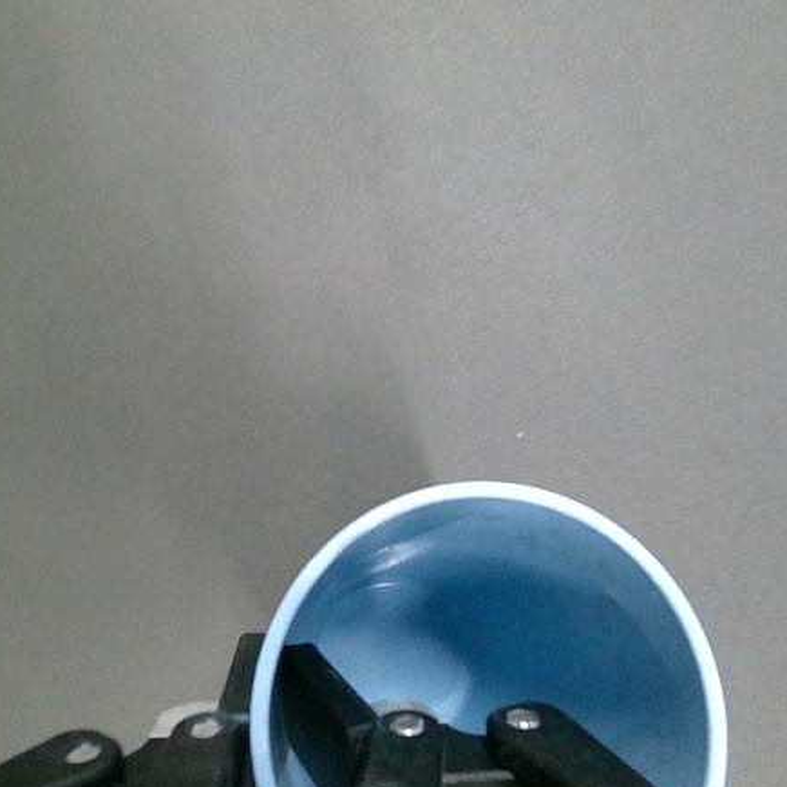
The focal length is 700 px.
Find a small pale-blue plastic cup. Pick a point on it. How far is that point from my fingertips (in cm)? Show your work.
Where the fingertips would meet: pixel (289, 707), depth: about 16.4 cm
Small pale-blue plastic cup: pixel (469, 597), depth: about 20.6 cm
Forward = object depth - fingertip depth = 20.6 - 16.4 = 4.2 cm
Right of the fingertips: about 5.0 cm
Down from the fingertips: about -1.6 cm
Distance = sqrt(forward^2 + right^2 + down^2) = sqrt(4.2^2 + 5.0^2 + (-1.6)^2) = 6.7 cm
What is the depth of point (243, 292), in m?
0.254
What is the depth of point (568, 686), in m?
0.178
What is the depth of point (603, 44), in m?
0.255
